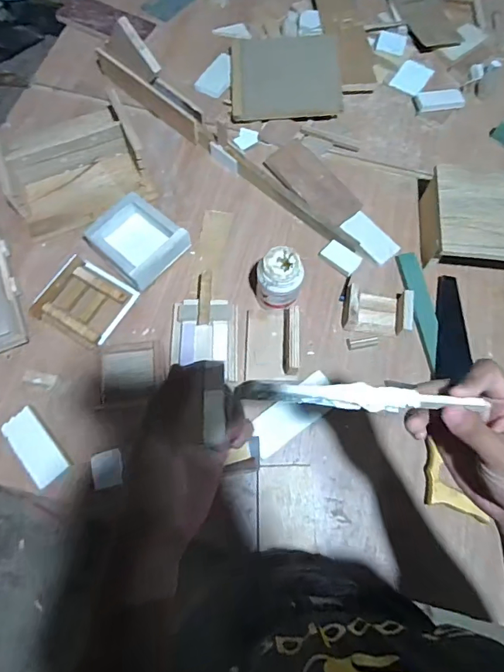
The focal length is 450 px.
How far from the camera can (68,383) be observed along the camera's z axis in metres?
0.771

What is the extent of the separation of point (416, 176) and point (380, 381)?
456 millimetres

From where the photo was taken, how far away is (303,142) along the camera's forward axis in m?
0.951

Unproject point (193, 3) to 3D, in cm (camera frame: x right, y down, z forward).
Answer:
(-15.0, -85.4, 108.5)

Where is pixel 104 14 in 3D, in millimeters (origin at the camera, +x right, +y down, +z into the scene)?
(-358, -782, 1040)

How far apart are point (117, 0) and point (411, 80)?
766mm

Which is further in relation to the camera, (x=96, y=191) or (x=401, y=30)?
(x=401, y=30)

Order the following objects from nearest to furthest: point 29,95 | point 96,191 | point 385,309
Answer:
point 385,309, point 96,191, point 29,95

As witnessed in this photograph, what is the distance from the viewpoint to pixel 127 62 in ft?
2.898

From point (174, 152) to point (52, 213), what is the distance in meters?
0.281

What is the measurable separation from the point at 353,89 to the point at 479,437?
36.92 inches

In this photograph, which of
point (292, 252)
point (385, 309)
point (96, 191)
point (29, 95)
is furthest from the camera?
point (29, 95)

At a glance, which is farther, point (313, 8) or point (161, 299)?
point (313, 8)

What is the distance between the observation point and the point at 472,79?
100.6 centimetres

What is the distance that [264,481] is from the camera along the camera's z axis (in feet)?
2.398

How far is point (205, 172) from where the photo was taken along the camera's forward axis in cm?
92.9

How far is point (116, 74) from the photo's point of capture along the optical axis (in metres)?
0.984

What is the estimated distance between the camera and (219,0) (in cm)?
108.1

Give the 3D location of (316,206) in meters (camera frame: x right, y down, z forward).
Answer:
(0.132, -0.266, 0.894)

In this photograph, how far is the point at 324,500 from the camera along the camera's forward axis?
0.743 meters

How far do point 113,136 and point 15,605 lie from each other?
1.244 metres

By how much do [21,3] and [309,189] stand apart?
82.27 inches

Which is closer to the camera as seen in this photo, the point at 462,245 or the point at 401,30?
the point at 462,245
